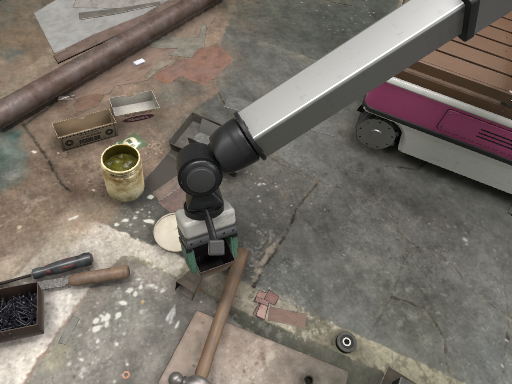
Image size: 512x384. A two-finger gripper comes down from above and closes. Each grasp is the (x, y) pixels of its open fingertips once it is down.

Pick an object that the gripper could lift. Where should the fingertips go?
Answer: [[131, 165], [150, 172]]

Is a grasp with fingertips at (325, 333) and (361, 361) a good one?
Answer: Yes

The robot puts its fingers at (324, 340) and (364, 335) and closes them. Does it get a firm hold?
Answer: Yes

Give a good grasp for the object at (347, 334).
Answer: [[334, 329], [357, 355]]

